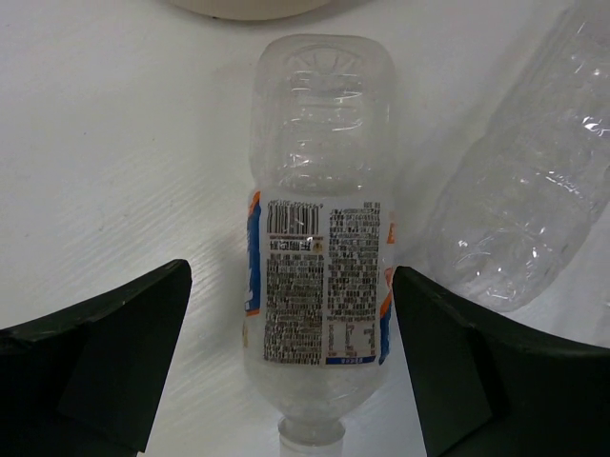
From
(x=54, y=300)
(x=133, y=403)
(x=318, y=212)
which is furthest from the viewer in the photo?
(x=54, y=300)

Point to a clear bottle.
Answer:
(534, 181)

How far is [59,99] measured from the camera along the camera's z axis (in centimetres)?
20.5

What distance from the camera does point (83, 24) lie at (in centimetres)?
20.6

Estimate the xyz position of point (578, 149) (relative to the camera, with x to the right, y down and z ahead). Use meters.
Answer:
(0.162, -0.049, 0.219)

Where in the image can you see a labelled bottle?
[320, 285]

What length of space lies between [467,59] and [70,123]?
0.229 m

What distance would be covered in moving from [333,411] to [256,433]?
0.068 m

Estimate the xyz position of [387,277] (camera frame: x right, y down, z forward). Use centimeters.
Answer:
(3.5, 1.9, 15.8)

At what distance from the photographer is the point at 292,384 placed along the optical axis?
0.150 m

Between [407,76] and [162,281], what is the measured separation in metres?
0.176

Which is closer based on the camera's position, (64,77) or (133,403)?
(133,403)

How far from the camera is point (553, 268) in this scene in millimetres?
217

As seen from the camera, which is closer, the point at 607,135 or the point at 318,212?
the point at 318,212

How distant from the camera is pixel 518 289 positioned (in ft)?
0.708

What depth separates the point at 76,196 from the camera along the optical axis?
0.204 metres

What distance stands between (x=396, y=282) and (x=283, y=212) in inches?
2.07

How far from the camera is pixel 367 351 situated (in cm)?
15.1

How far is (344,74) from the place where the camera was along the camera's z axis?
0.160m
